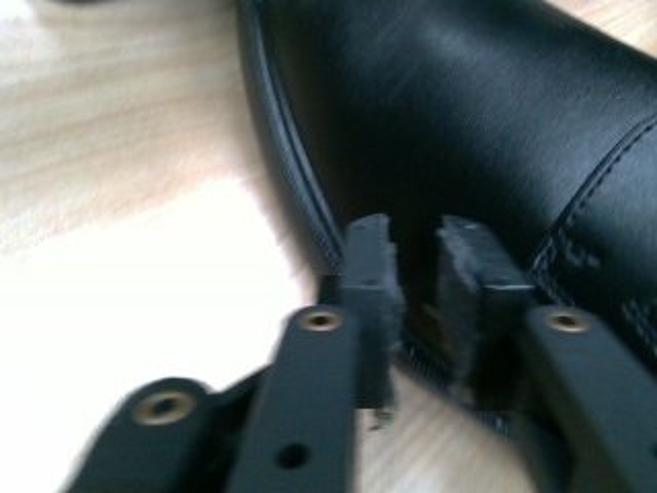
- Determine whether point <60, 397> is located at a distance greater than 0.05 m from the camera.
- yep
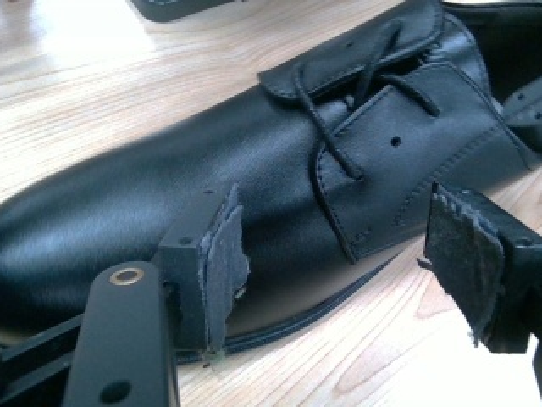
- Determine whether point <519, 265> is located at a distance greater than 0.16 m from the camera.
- nope
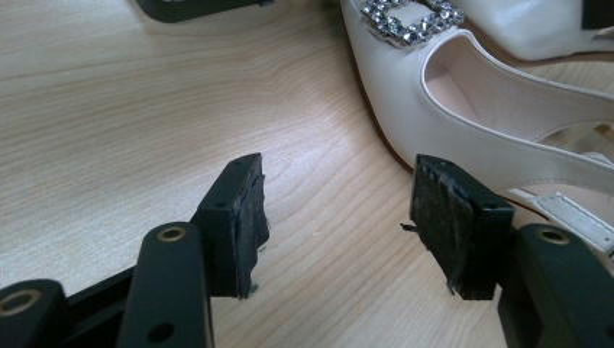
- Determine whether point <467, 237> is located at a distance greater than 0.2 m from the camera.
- nope
